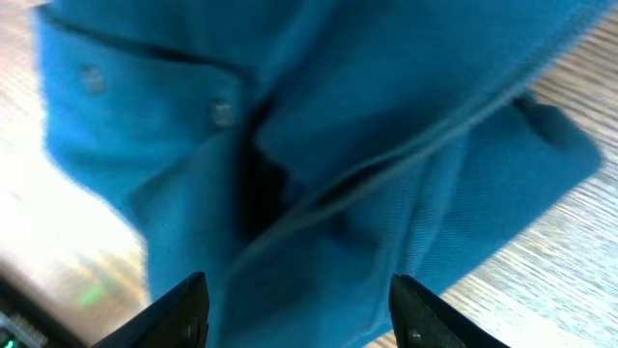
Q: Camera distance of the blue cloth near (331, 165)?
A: The camera is 12.4 centimetres from the blue cloth.
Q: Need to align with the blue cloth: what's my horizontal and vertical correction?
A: That's 1.0 centimetres to the right and 2.2 centimetres up.
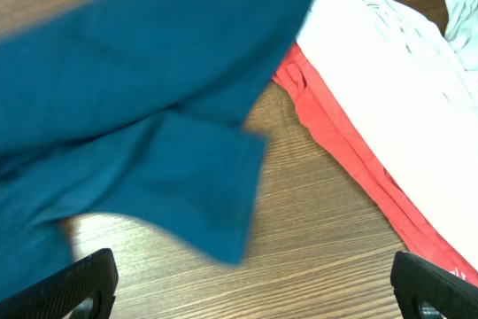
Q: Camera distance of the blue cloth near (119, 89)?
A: The camera is 35.1 centimetres from the blue cloth.
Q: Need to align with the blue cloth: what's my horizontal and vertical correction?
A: That's 17.4 centimetres to the left and 0.3 centimetres up.
